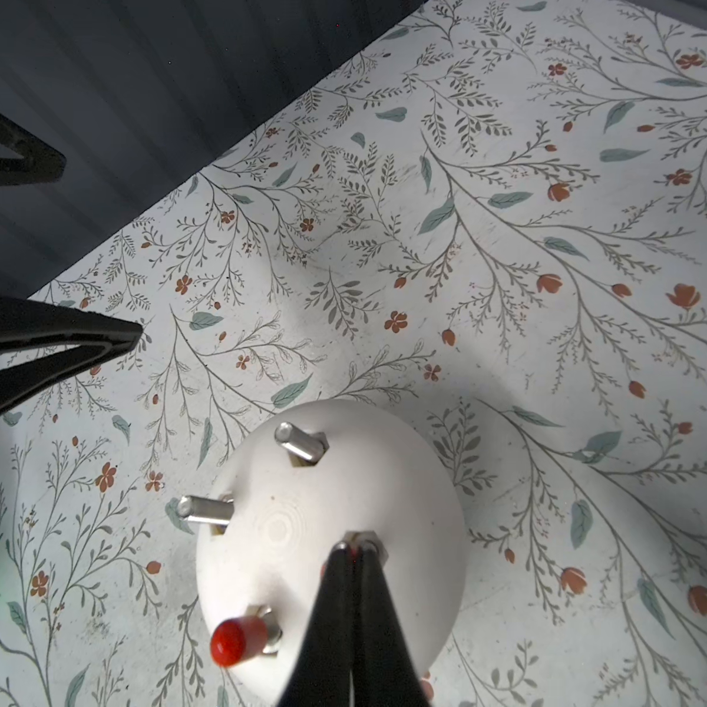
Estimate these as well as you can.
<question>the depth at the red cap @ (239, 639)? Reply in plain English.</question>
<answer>The red cap @ (239, 639) appears at a camera distance of 11.1 cm.</answer>
